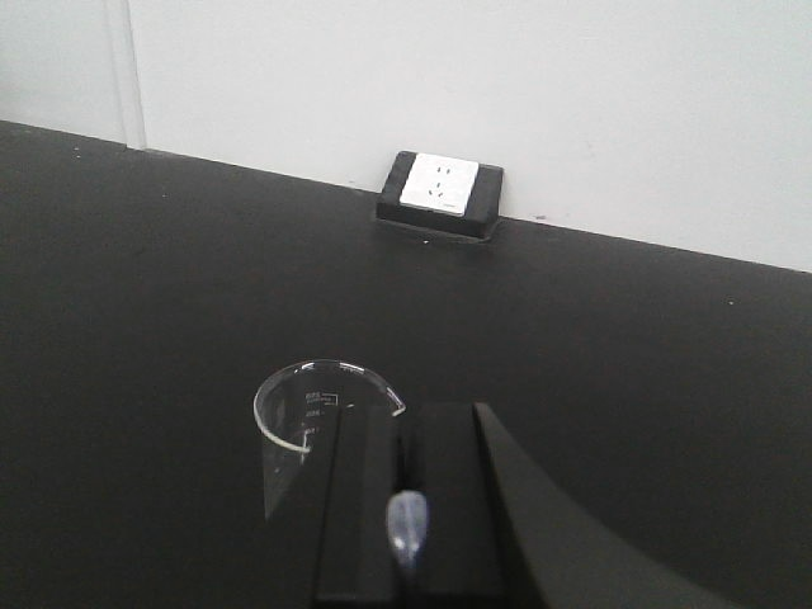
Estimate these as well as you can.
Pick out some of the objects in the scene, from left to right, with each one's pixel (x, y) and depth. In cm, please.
1. clear plastic cup: [291, 406], 36.9 cm
2. black power outlet box: [480, 217], 78.5 cm

